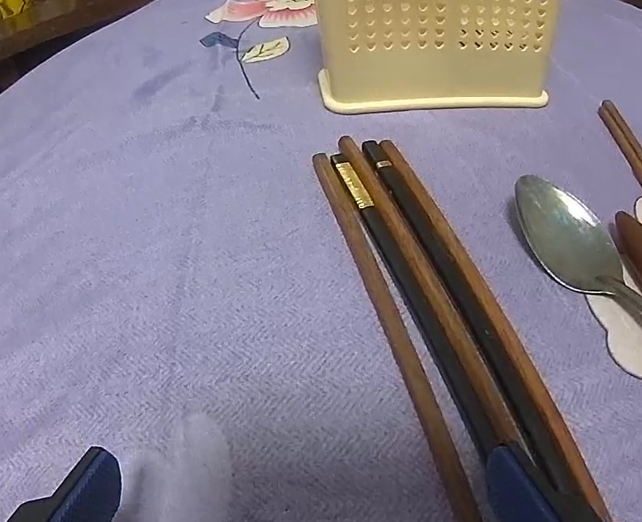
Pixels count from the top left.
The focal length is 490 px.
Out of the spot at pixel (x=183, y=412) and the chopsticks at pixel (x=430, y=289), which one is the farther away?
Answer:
The chopsticks at pixel (x=430, y=289).
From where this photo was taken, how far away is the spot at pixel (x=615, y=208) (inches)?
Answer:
7.6 inches.
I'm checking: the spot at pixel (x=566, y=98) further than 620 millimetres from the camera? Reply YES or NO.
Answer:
NO.
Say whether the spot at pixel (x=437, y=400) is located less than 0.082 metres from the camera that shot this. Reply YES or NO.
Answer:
NO.
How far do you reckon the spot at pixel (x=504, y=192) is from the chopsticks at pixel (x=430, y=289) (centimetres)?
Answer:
7.2 centimetres.
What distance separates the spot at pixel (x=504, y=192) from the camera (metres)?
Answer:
0.202 metres.
